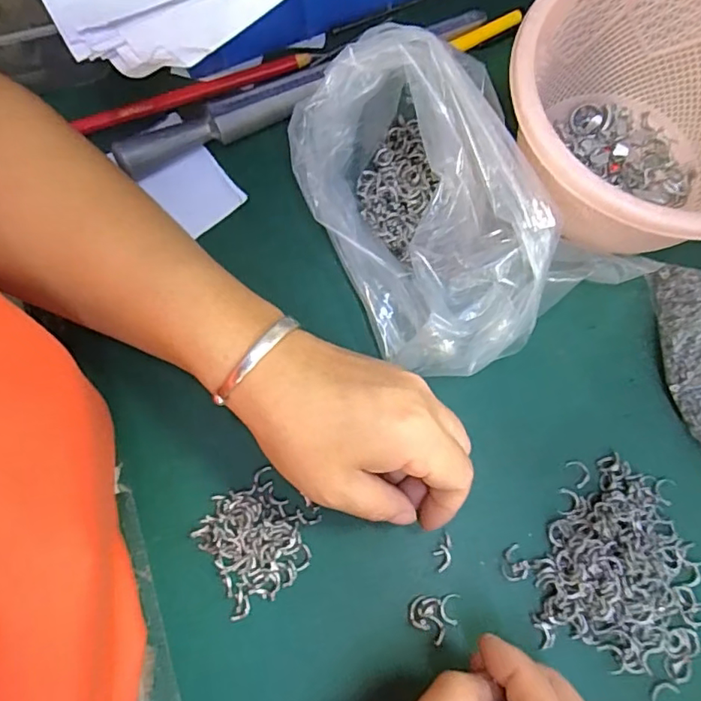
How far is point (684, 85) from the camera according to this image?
1.036 feet

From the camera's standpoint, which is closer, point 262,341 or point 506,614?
point 262,341

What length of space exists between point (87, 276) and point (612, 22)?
11.76 inches

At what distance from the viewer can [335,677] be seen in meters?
0.269

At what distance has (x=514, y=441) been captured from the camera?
0.297 metres

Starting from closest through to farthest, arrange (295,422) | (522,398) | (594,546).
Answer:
1. (295,422)
2. (594,546)
3. (522,398)

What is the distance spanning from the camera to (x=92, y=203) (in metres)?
0.241

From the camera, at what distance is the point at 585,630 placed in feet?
0.892

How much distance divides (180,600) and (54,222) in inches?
7.48

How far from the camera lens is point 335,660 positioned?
0.271m

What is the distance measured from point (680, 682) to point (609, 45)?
13.22 inches

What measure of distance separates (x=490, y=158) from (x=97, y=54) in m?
0.178

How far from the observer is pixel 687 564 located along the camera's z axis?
0.280 metres

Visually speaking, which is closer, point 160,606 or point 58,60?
point 160,606

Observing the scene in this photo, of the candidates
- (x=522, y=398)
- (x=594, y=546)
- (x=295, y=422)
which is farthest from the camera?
(x=522, y=398)

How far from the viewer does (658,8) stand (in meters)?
0.289

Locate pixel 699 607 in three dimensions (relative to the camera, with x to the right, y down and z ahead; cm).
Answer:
(17.4, 12.9, 27.5)

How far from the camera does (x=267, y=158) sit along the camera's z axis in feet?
1.099

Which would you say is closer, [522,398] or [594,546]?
[594,546]

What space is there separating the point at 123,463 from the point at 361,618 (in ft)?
0.485

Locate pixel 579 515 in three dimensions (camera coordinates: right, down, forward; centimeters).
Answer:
(11.8, 8.5, 28.4)

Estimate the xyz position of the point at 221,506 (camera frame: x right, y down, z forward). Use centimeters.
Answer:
(-6.7, 8.1, 28.6)

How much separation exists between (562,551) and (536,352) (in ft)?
0.343
